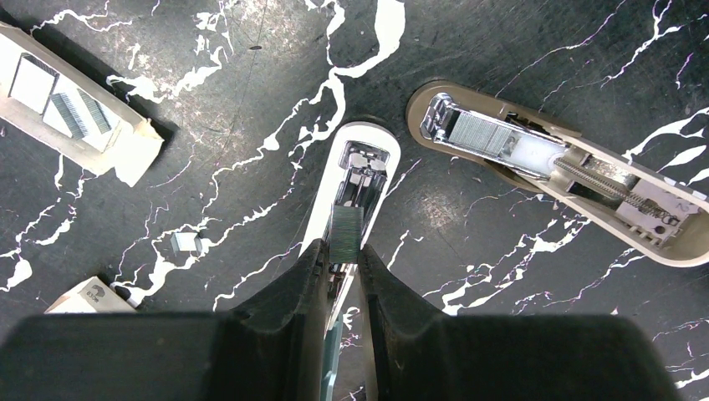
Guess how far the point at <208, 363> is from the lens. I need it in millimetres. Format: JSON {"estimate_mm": 31}
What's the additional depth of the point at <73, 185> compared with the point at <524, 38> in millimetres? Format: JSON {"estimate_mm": 32}
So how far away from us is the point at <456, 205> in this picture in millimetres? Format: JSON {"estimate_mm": 177}
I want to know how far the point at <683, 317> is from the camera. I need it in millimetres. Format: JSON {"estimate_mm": 215}
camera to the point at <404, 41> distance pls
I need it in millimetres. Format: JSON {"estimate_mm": 141}
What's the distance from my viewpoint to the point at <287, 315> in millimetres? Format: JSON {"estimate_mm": 74}
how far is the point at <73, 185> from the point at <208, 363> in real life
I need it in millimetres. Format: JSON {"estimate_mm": 187}
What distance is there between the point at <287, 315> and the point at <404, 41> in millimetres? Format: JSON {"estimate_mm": 115}
